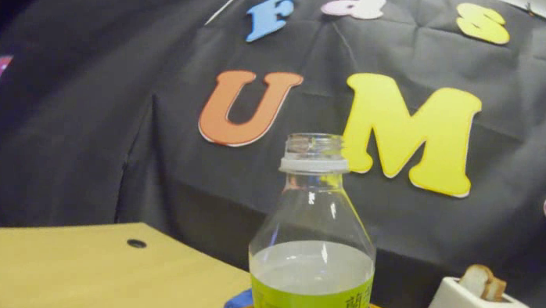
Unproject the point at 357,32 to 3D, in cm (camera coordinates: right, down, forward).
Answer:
(26.3, -49.8, 74.0)

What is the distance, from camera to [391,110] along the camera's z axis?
23.23 inches

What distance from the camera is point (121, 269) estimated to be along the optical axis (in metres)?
0.413

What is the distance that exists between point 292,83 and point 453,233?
655 mm

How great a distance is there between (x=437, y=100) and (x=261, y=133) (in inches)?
19.84

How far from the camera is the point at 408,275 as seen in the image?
1.439 feet

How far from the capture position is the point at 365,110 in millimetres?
624

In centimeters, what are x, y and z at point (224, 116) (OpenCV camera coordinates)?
(-16.6, -14.6, 82.3)

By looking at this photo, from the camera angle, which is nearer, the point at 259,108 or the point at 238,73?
the point at 259,108

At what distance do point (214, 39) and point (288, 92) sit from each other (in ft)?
1.944

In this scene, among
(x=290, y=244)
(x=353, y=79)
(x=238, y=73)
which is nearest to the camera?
(x=290, y=244)

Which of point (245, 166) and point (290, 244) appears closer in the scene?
point (290, 244)

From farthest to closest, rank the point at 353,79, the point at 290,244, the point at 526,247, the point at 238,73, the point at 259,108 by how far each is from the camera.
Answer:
1. the point at 238,73
2. the point at 259,108
3. the point at 353,79
4. the point at 526,247
5. the point at 290,244

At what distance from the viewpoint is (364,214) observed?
53.6 cm

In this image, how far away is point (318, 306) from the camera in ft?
0.266

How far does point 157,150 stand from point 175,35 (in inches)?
25.20

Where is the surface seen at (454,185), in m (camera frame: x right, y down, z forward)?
(0.408, 0.065, 0.454)

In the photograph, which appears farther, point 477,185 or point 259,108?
point 259,108

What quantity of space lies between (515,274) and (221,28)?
151.4 cm

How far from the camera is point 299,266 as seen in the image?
8.9 centimetres

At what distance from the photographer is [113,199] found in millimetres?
867

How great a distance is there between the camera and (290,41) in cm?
84.8

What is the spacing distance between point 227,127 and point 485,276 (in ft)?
2.677
